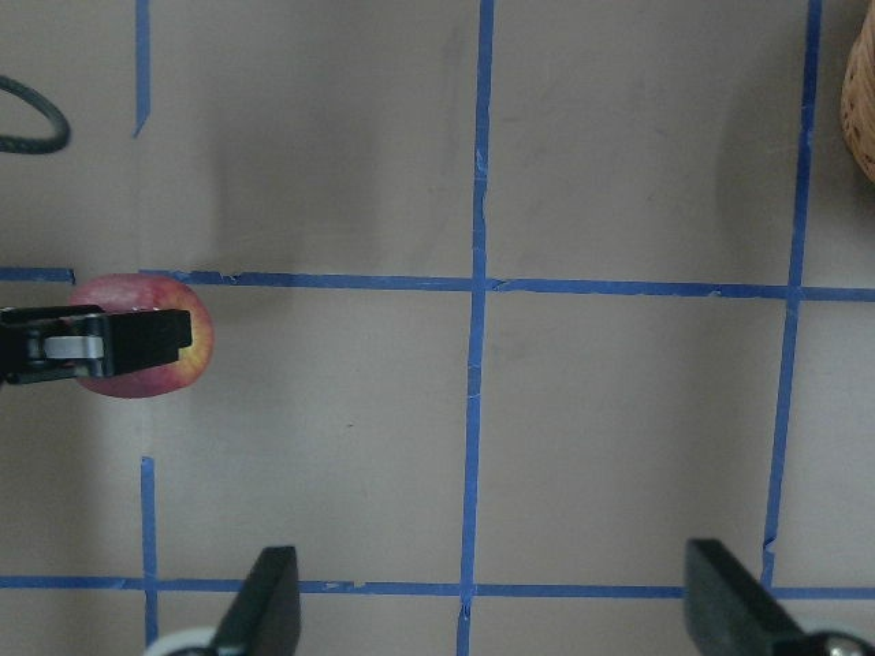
| range to the apple from gripper tips | 0.309 metres |
